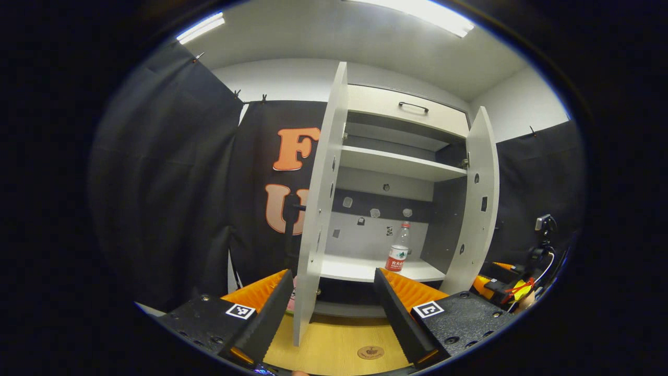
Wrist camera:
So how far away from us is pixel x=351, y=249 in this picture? 28.7 in
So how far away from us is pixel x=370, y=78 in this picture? 53.7 in
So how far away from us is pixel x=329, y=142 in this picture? 9.3 in
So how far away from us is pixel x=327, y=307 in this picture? 19.3 in
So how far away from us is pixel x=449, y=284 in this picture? 15.0 in
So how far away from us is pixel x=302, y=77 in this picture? 41.0 in
